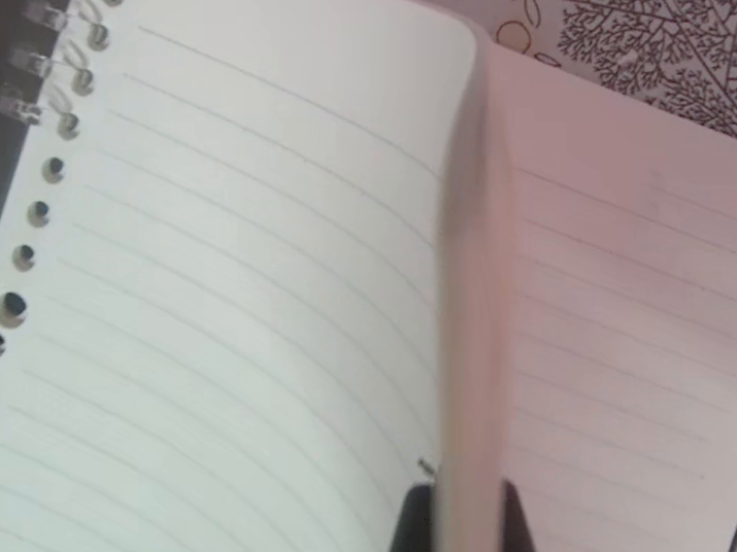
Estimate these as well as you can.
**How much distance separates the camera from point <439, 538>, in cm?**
~8.8 cm

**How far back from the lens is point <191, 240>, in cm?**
~16.2 cm

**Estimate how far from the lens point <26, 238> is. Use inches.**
~6.6 in

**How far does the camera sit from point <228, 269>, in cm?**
~16.2 cm

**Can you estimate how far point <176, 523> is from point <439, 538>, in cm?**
~10.0 cm

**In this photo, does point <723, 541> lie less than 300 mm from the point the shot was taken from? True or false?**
true

